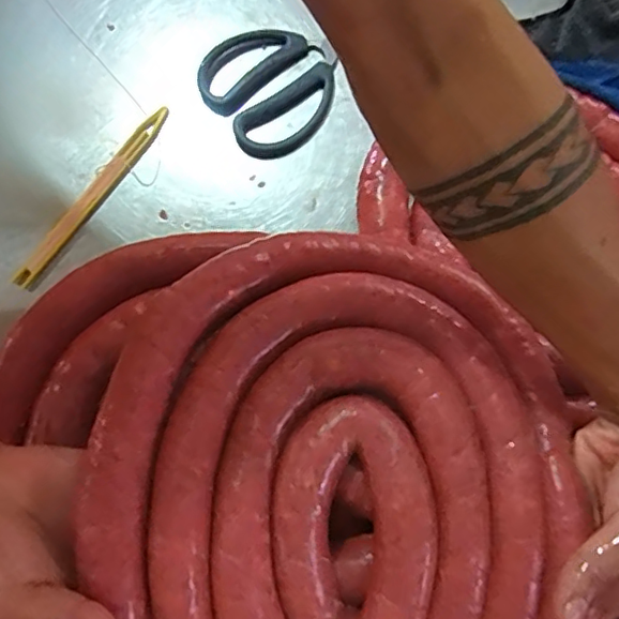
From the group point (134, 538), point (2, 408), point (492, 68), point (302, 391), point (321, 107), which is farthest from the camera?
point (321, 107)

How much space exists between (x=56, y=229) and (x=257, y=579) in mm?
296

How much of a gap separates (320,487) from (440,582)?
82 mm

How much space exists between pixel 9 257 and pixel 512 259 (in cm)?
37.5

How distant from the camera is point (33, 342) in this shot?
0.419 meters

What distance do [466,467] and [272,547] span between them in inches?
4.53

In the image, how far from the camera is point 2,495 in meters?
0.318

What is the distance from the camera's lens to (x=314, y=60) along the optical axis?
49.7cm

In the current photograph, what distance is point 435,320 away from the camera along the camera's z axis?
1.212 ft

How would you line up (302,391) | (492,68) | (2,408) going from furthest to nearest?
(2,408)
(302,391)
(492,68)

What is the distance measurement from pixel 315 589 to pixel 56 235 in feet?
1.026

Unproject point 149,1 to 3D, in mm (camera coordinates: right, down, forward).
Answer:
(-137, -263, 512)

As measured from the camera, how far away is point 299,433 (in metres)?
0.337

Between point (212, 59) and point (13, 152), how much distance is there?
0.178 m

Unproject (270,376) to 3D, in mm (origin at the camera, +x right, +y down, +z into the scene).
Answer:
(-23, 39, 350)

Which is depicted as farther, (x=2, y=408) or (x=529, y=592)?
(x=2, y=408)

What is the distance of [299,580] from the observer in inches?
12.78

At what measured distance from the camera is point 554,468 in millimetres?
347

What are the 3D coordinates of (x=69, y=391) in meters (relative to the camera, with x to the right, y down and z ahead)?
(-0.153, 0.052, 0.382)

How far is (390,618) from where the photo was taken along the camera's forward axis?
0.322 m

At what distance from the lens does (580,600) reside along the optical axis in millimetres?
290

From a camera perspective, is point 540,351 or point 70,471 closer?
point 70,471

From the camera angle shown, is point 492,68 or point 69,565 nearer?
point 492,68
